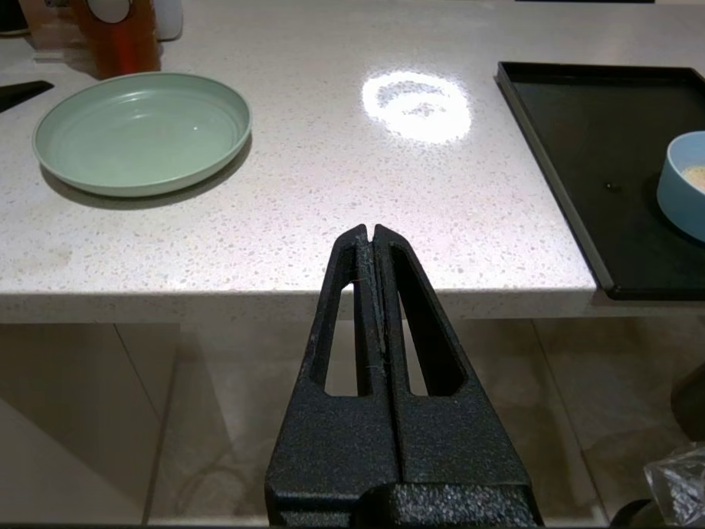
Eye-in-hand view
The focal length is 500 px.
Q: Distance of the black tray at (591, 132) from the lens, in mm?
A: 546
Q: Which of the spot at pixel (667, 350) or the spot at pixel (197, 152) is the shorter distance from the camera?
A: spot at pixel (197, 152)
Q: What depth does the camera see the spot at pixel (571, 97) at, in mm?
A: 595
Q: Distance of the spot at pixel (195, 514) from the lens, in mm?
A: 1050
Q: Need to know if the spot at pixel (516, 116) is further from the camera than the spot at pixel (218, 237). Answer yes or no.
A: yes
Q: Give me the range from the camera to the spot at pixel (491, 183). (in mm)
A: 479
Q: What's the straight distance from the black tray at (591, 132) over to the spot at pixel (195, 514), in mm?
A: 1031
